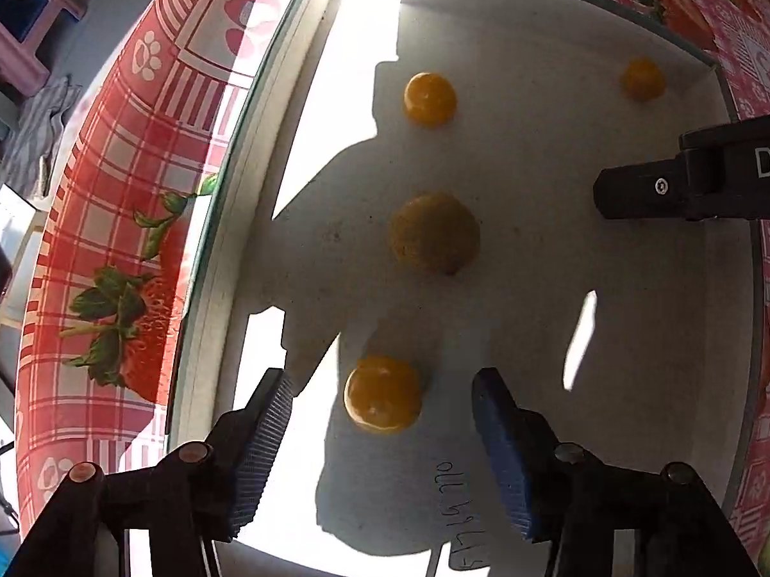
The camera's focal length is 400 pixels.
**Sliding the white tray at (602,324) straight sideways out of the frame, which way is the longer trip, right or left?
a) left b) right**
a

**If this photo were flipped vertically, which side would the white tray at (602,324) be on, right or left?
a) left b) right**
b

